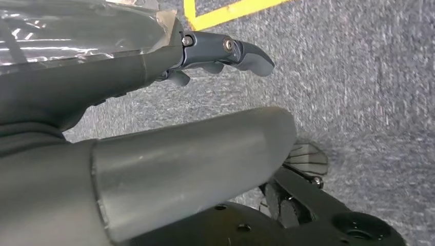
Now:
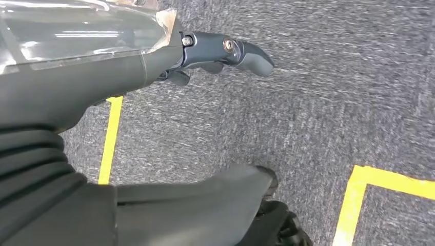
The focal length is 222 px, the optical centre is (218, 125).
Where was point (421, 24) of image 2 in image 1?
out of view
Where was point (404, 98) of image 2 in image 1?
out of view
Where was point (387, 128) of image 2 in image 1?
out of view
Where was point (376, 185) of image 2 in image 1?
out of view
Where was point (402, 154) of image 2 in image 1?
out of view
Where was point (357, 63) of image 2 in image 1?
out of view
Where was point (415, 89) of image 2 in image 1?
out of view
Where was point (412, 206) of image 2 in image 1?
out of view
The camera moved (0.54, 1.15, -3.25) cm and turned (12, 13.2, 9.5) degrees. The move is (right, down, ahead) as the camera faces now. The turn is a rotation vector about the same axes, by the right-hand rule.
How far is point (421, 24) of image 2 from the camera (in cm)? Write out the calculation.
Match in image 1: out of view, so can't triangulate
Depth by eye ≈ 26.2 cm
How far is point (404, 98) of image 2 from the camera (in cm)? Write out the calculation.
Match in image 1: out of view, so can't triangulate
Depth by eye ≈ 26.9 cm
